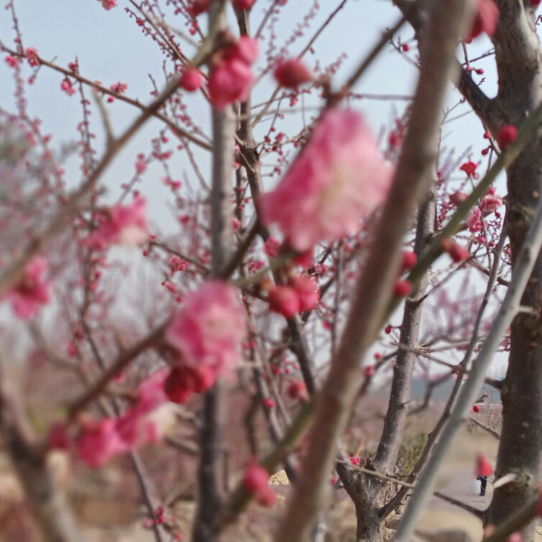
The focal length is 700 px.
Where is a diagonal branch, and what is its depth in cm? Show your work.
Position in the image: (460, 504)
Opposite edges: (434, 492), (483, 516)
Apparent span = sqrt((483 - 434)^2 + (516 - 492)^2) = 55 px
True span ≈ 23.1 cm
Distance from the camera = focal length * true span / apparent span = 700 * 23.1 / 55 = 294.0 cm
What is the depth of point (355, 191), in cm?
173.1
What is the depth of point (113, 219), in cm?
188.2
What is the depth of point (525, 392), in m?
3.03
